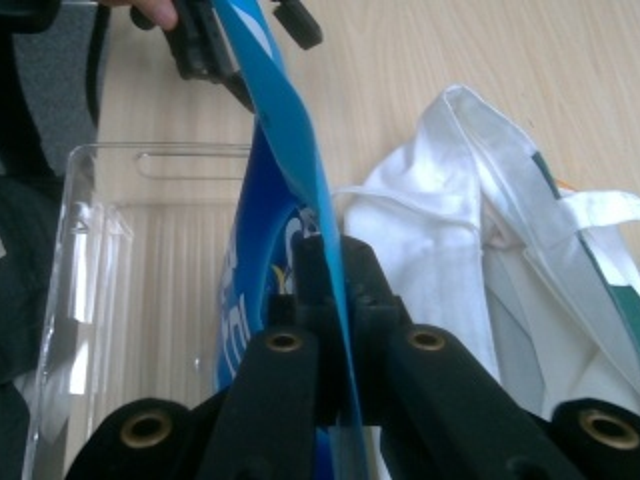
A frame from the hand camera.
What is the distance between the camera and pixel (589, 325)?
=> 273 mm
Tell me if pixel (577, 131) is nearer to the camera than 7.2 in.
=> No
